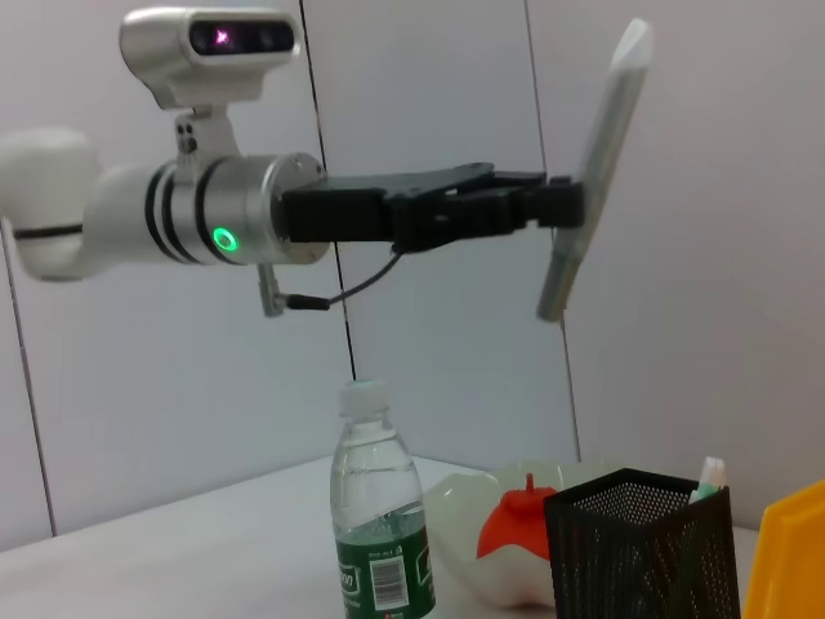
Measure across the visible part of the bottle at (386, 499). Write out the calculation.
Physical size ≈ 5.7 cm
Opposite edges: (332, 506), (421, 495)
Apparent size = √((421 − 332)² + (506 − 495)²) = 90 px
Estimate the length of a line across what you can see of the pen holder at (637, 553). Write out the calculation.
Physical size ≈ 9.5 cm
Opposite edges: (551, 544), (732, 544)
Apparent size = 732 − 551 = 181 px
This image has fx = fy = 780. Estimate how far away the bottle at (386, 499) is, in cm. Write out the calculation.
Depth = focal length × physical size / apparent size = 780 × 5.7 / 90 = 49.4 cm
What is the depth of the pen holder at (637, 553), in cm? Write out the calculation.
Depth = focal length × physical size / apparent size = 780 × 9.5 / 181 = 40.9 cm
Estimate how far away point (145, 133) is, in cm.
92.5
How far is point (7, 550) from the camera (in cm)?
85.4
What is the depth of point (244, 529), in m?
0.808
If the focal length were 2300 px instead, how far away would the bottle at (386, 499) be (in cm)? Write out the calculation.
Depth = focal length × physical size / apparent size = 2300 × 5.7 / 90 = 145.7 cm
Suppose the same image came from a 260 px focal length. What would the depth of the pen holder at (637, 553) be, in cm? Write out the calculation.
Depth = focal length × physical size / apparent size = 260 × 9.5 / 181 = 13.6 cm
